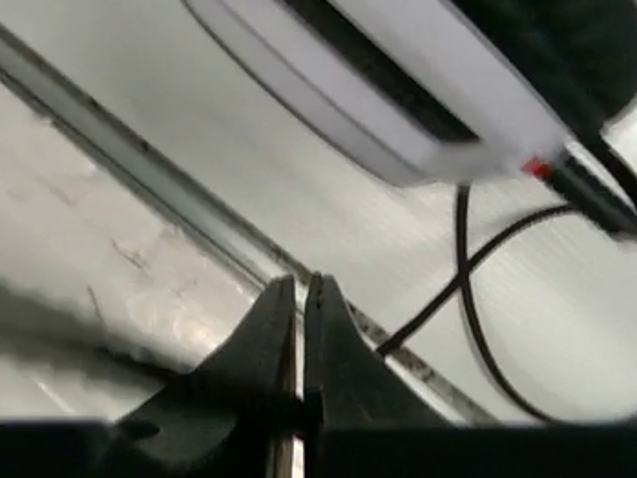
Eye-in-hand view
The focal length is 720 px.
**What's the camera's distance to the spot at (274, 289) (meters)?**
0.137

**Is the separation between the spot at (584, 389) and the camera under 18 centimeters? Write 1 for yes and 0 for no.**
0

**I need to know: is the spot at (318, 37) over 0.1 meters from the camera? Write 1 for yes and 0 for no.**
1

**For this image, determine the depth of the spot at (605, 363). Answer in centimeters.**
32.0

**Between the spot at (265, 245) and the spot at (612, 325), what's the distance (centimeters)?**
15.6

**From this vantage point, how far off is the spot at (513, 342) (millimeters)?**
319

